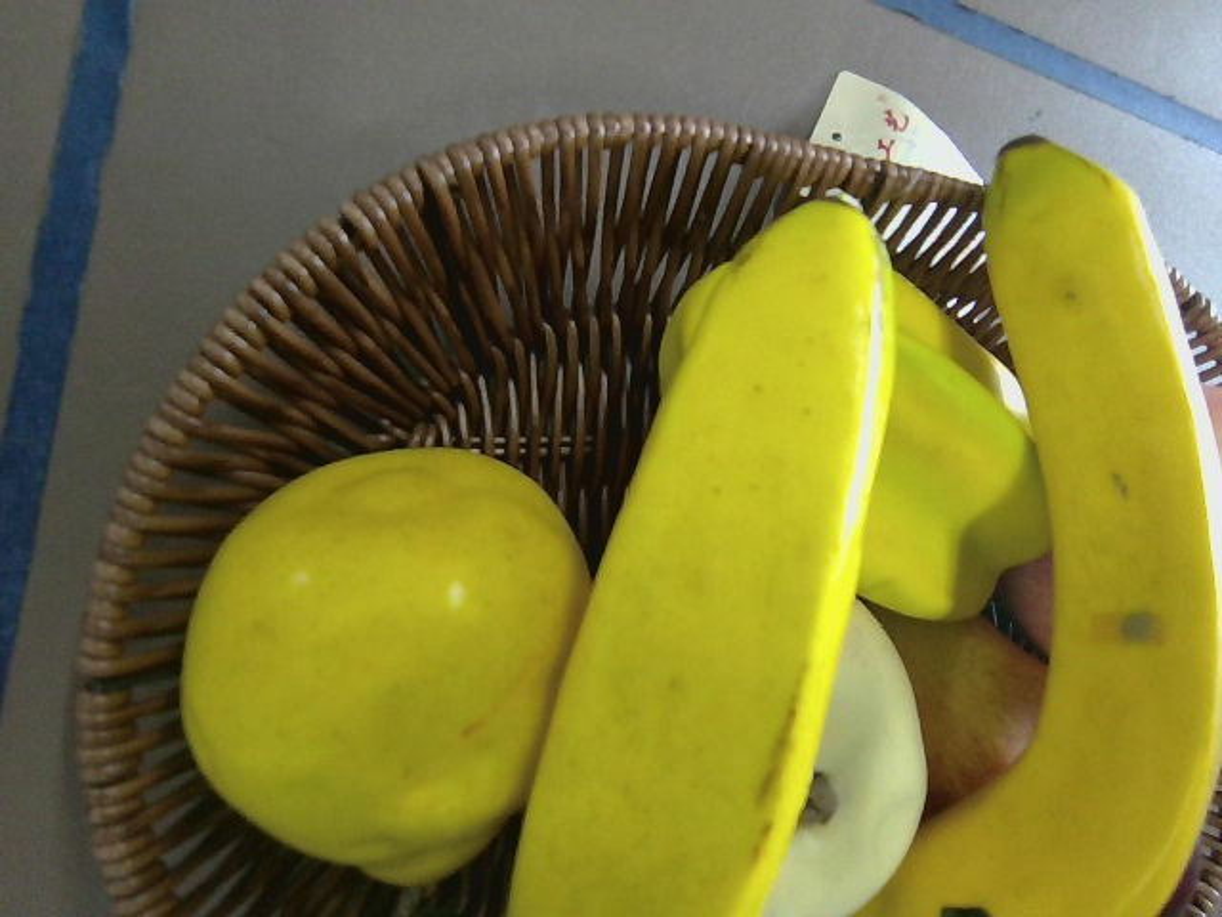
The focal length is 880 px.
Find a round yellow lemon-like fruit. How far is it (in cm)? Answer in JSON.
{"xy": [388, 612], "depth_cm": 13.1}
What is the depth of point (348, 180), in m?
0.199
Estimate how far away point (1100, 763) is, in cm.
16.3
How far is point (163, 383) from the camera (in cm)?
18.8
